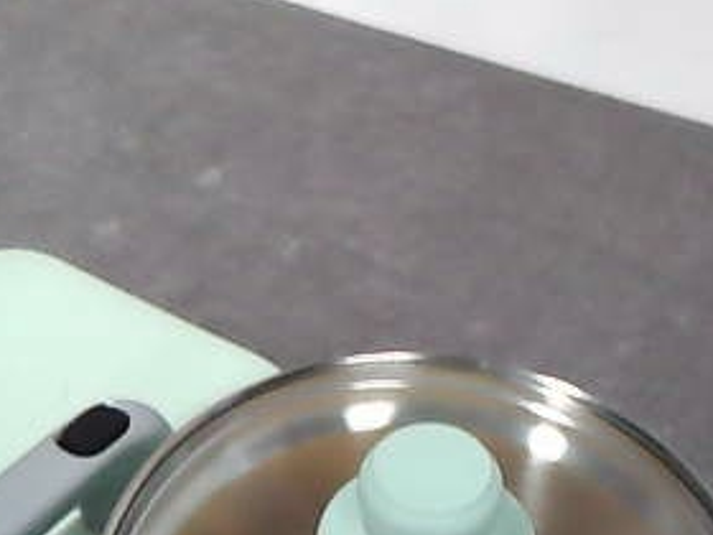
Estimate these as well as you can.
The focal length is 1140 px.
Prompt: i need the depth for point (138, 449)
Response: About 33.6 cm

Prompt: I need to know: is point (482, 54) nearer the camera than point (210, 457) is? Answer yes or no.
Response: No

Prompt: Next, the distance between point (210, 457) and point (138, 449).
Response: About 4.0 cm

Prompt: depth from camera for point (370, 182)
Response: About 66.6 cm

Prompt: what's the real distance point (192, 289) to point (482, 54)
Response: About 29.6 cm

